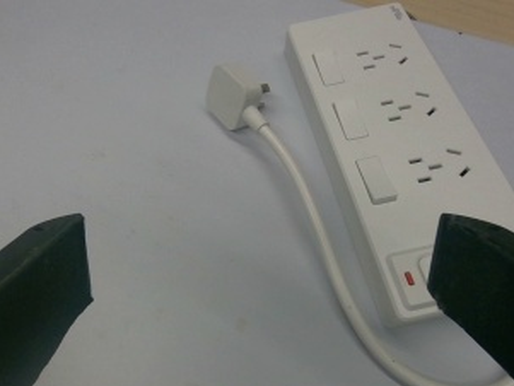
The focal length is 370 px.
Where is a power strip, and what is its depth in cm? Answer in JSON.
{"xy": [414, 169], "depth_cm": 21.2}
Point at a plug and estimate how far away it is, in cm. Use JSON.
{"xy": [234, 93], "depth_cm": 24.0}
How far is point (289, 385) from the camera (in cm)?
19.3
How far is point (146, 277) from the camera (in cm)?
22.4
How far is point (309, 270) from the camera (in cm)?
21.8
